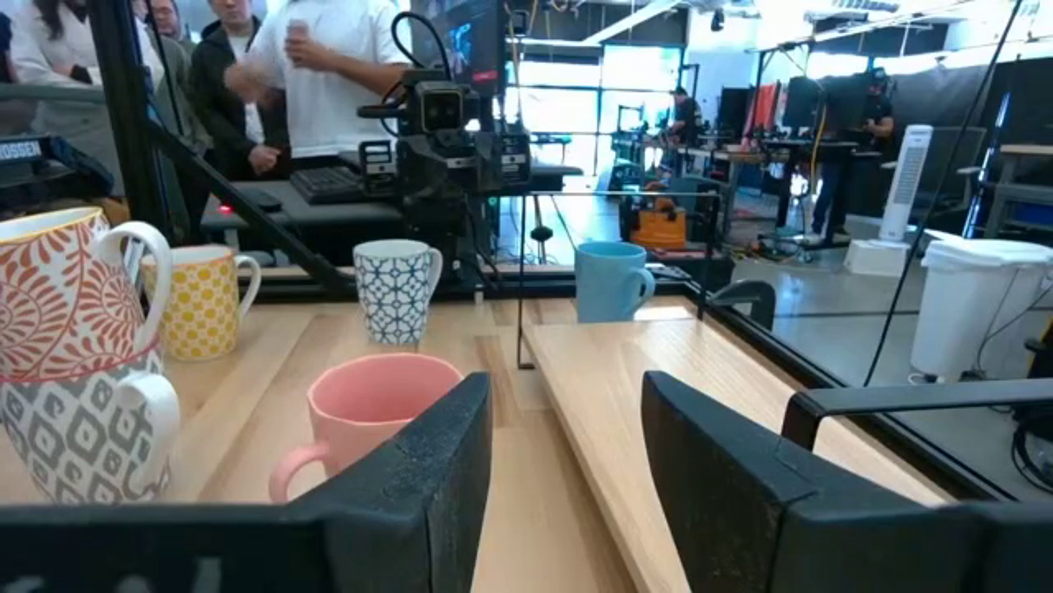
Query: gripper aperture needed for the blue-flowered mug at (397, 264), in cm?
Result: 8.2 cm
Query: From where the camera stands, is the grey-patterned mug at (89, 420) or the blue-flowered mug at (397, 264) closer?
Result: the grey-patterned mug
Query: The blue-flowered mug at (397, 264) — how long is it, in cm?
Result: 12.1 cm
